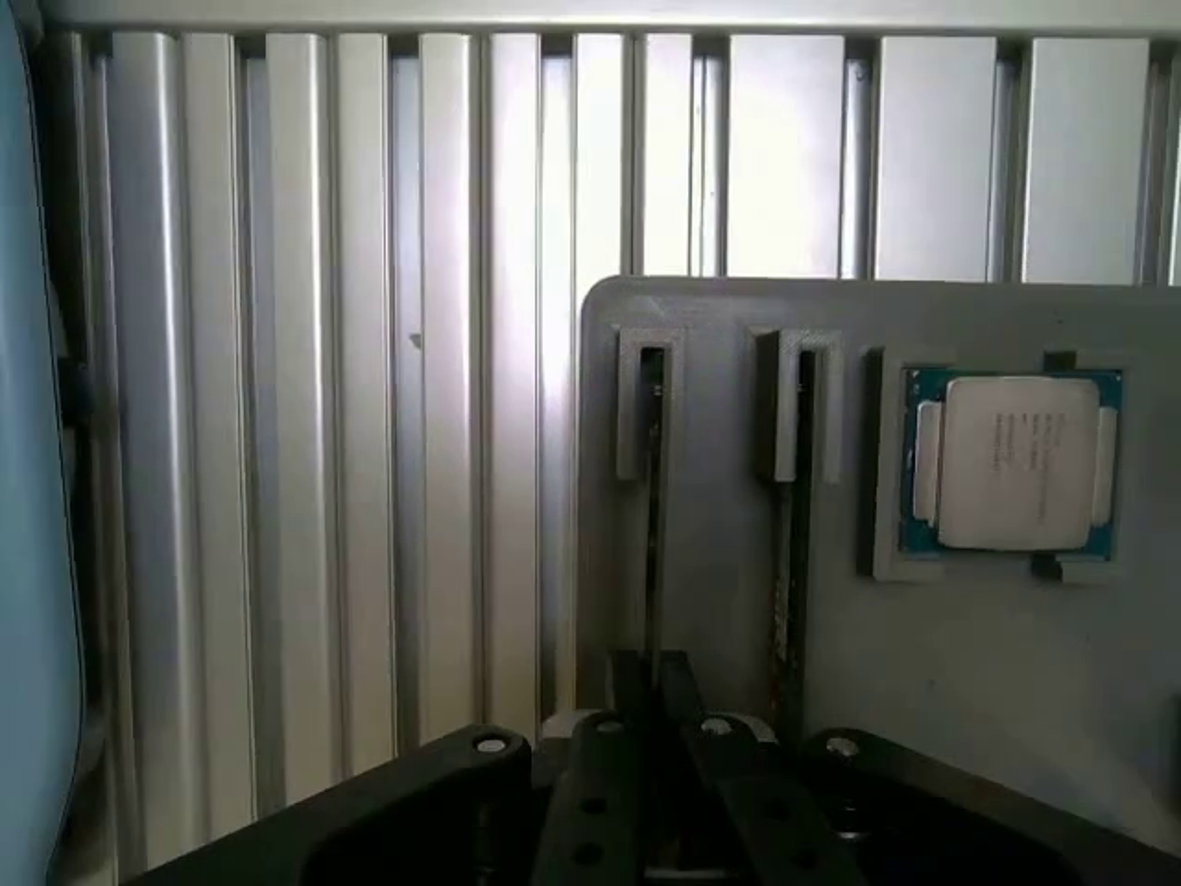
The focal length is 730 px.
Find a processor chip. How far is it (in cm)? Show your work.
Position in the image: (1010, 453)
Opposite edges: (906, 460), (1113, 464)
Size in the image = √((1113 - 906)² + (464 - 460)²) = 207 px
Actual size ≈ 5.0 cm
Distance = focal length · actual size / size in the image = 730 · 5.0 / 207 = 17.6 cm
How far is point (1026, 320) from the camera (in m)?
0.185
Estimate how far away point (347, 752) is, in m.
0.202
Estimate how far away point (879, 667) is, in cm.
19.0
